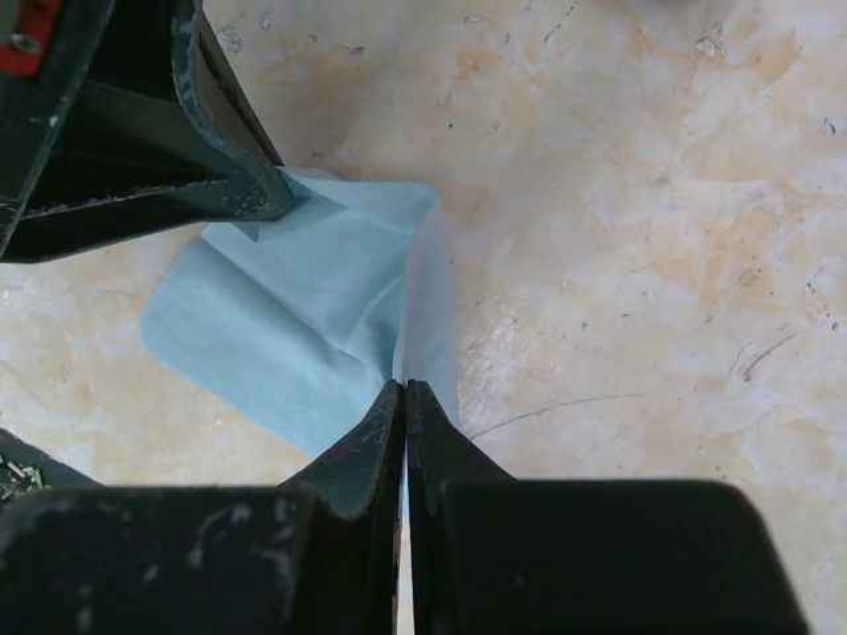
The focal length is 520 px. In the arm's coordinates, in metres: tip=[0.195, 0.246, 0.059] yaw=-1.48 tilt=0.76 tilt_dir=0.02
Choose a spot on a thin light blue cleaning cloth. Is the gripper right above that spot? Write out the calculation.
Thin light blue cleaning cloth: at (289, 318)
Where the gripper would land: (406, 372)
Offset right in the picture: about -0.042 m
Offset up in the picture: about 0.016 m
Picture right, in the arm's axes = (cos(yaw), sin(yaw)) = (cos(-1.48), sin(-1.48)) = (0.091, -0.996)
Picture up, in the arm's axes = (-sin(yaw), cos(yaw)) = (0.996, 0.091)
Move = offset right * picture right + offset up * picture up = -0.042 * (0.091, -0.996) + 0.016 * (0.996, 0.091) = (0.012, 0.043) m
New position = tip + move = (0.195, 0.246) + (0.012, 0.043) = (0.207, 0.289) m
Length of the move = sqrt(0.012^2 + 0.043^2) = 0.045 m
Lined up (within 0.02 m)? 0.045 >= 0.02, so no
